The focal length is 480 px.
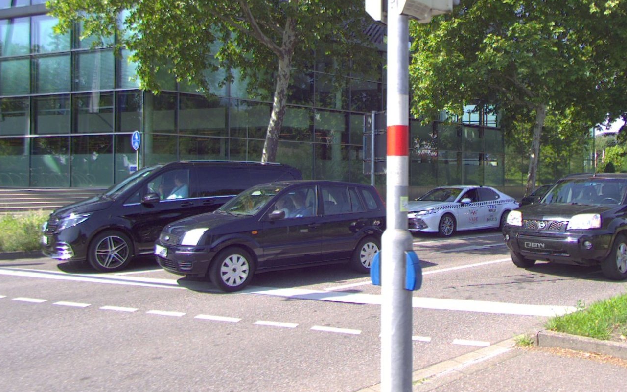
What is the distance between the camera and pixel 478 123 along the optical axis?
144 ft

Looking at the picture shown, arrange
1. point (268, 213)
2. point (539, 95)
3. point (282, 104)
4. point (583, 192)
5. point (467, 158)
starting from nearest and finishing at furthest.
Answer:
point (268, 213) → point (583, 192) → point (282, 104) → point (539, 95) → point (467, 158)

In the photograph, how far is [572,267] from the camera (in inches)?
305

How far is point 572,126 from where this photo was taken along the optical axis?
104 ft

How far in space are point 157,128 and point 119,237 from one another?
15.1m

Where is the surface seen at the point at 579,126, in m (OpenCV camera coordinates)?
(17.69, -4.41, 31.24)

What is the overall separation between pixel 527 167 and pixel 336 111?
15684 millimetres

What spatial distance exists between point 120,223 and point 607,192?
9.51 metres

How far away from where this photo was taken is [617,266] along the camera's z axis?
7186 mm

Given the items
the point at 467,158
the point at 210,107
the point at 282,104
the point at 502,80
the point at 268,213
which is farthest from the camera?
the point at 467,158

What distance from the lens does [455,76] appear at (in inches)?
842

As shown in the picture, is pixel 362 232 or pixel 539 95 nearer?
pixel 362 232

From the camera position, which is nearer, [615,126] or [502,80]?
[502,80]

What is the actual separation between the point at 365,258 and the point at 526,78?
19967 millimetres

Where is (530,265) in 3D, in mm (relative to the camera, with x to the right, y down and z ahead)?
(3629, 1108, 7977)

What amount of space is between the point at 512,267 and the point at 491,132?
1535 inches

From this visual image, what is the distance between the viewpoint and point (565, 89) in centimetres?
2623

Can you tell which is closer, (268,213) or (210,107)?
(268,213)

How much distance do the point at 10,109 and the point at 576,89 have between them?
149ft

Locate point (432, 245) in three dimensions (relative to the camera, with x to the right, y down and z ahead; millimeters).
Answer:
(2594, 1036, 10420)

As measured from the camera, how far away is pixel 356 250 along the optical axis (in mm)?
8025

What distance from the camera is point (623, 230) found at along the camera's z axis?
749 centimetres

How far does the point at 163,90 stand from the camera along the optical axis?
90.2 ft
